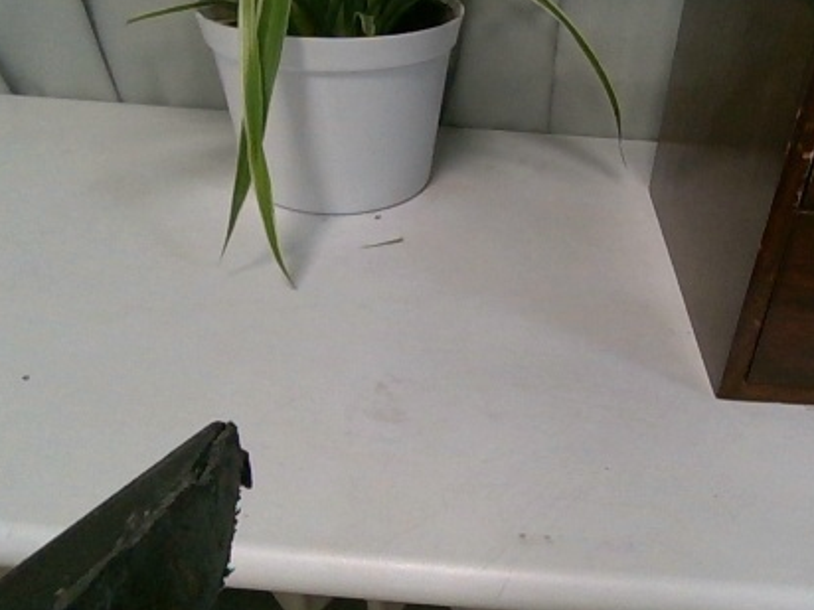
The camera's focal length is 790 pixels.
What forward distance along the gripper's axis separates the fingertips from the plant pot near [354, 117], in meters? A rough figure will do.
0.43 meters.
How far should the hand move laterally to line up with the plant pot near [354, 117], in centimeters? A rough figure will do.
From here, 10 centimeters left.
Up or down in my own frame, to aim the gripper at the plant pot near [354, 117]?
You'd move down.
